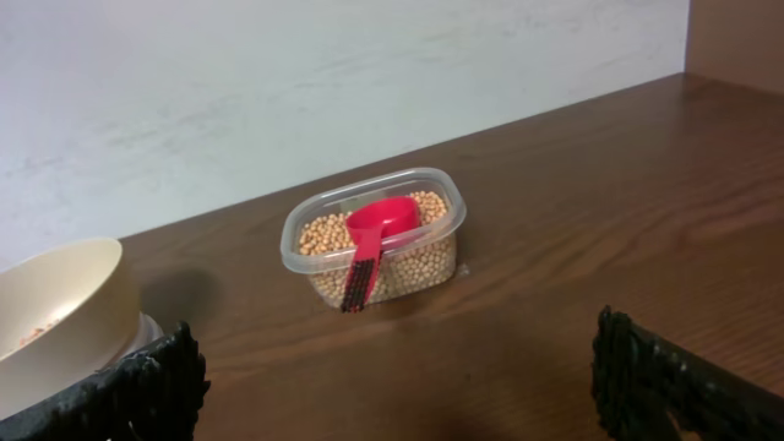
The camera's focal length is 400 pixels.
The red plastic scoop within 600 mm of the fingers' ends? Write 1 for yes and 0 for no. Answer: 1
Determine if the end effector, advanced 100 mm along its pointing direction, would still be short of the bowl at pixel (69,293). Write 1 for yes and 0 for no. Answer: 1
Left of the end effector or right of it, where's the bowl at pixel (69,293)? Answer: left
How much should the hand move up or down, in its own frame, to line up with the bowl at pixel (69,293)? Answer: down: 149 mm
